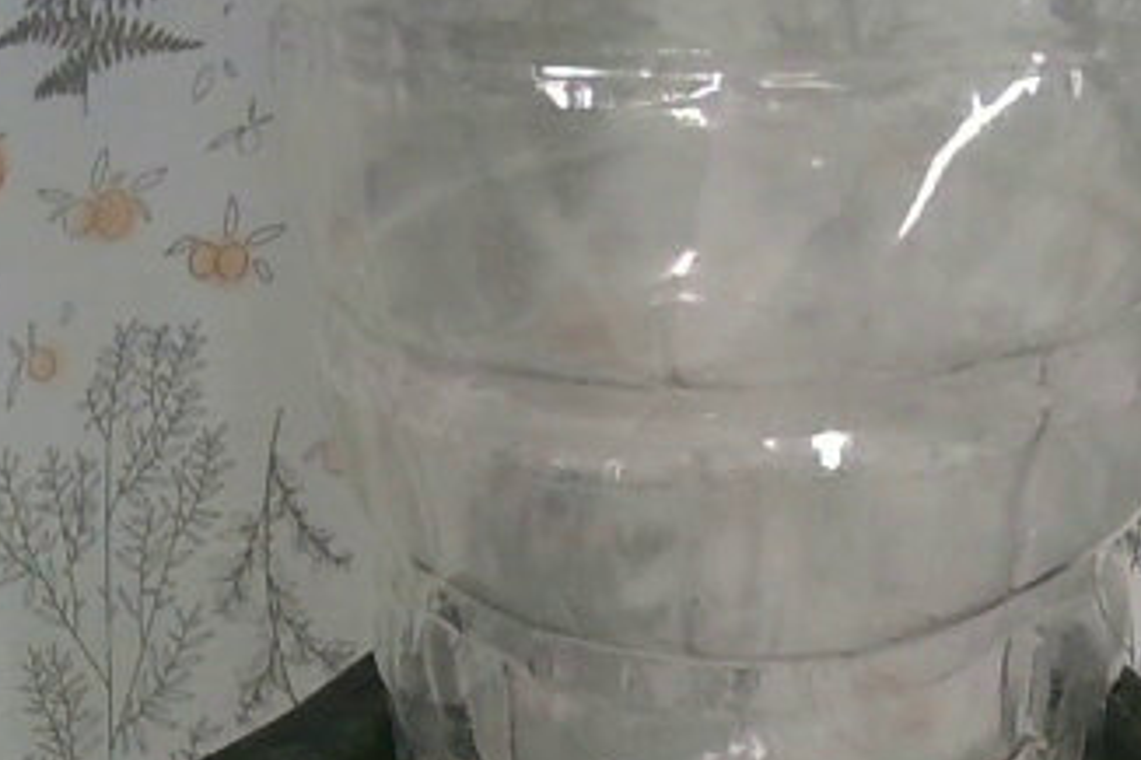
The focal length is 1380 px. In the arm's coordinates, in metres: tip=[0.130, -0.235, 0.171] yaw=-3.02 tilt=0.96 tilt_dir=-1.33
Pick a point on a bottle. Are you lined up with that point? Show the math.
Bottle: pixel (750, 509)
Going straight down, the gripper lands at: (754, 645)
Offset right in the image ≈ 0.012 m
Offset up in the image ≈ 0.012 m
Image right, in the arm's axes = (cos(yaw), sin(yaw)) = (cos(-3.02), sin(-3.02)) = (-0.993, -0.121)
Image up, in the arm's axes = (-sin(yaw), cos(yaw)) = (0.121, -0.993)
Move = offset right · image right + offset up · image up = 0.012 · (-0.993, -0.121) + 0.012 · (0.121, -0.993) = (-0.010, -0.013) m
Goal = tip + move = (0.130, -0.235) + (-0.010, -0.013) = (0.120, -0.248) m
Distance to move = √((-0.010)² + (-0.013)²) = 0.016 m
Lined up (within 0.02 m)? 0.016 < 0.02, so yes
